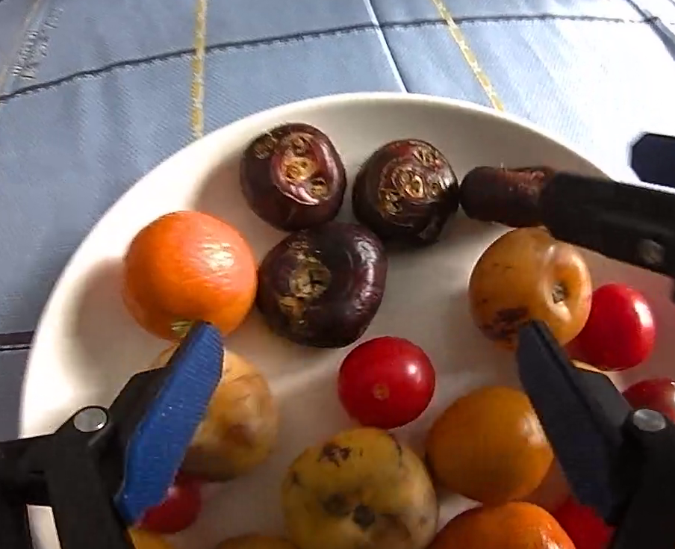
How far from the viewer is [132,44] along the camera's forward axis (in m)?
0.248

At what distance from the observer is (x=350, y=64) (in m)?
0.237

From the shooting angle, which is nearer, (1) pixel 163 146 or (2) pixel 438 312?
(2) pixel 438 312

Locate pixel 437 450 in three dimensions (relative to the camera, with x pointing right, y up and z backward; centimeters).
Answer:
(2.8, -5.3, -12.7)

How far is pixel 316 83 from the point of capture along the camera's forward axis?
0.231 meters

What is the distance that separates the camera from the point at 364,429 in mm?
126

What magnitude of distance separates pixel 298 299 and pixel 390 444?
57 mm

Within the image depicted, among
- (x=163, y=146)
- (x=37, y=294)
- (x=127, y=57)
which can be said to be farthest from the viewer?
(x=127, y=57)

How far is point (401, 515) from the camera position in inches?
4.43

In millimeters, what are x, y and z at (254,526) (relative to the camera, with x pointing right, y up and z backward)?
(-30, -88, -141)

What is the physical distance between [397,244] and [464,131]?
0.182ft

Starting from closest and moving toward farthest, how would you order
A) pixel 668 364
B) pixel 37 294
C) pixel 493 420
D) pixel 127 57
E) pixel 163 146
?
pixel 493 420 < pixel 668 364 < pixel 37 294 < pixel 163 146 < pixel 127 57

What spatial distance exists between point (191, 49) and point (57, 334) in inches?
7.44

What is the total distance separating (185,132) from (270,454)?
0.159 m

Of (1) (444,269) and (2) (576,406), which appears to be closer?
(2) (576,406)

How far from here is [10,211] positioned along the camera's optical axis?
0.198 m

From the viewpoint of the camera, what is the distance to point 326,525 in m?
0.111

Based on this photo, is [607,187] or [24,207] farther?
[24,207]

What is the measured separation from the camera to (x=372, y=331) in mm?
169

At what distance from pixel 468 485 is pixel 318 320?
0.234 feet

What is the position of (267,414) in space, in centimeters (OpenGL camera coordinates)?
(-2.1, -4.3, -13.4)

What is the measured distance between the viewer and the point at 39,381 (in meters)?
0.131

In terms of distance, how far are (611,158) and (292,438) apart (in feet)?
0.689
